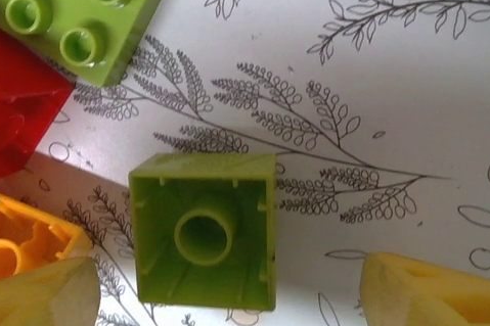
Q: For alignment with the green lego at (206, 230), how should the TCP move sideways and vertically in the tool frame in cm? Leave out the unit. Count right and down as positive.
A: (-0.6, -0.4)
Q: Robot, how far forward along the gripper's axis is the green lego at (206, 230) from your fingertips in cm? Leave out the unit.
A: 1.0
